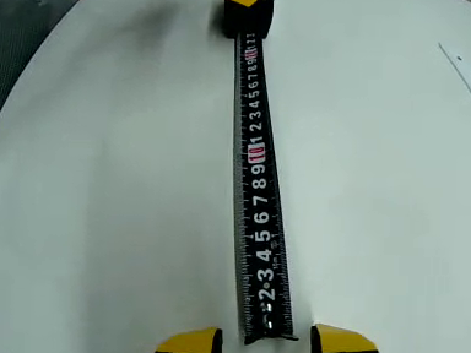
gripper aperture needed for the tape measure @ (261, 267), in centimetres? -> 2.4 centimetres, roughly.
